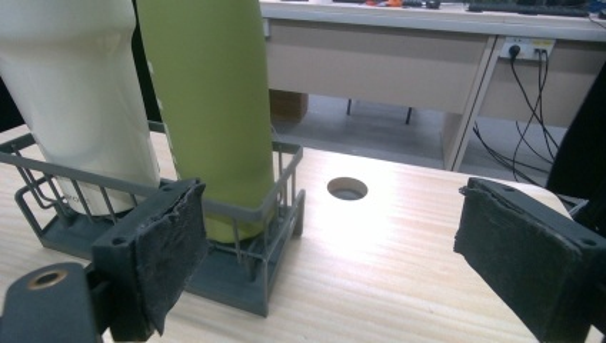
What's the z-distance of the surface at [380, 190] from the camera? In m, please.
0.386 metres

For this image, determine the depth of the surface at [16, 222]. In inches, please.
12.5 inches

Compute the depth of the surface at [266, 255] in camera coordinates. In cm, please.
21.6 centimetres

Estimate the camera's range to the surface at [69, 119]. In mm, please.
212 millimetres

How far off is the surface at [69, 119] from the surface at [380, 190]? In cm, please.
31.6 centimetres

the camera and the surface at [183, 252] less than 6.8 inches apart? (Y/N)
Y

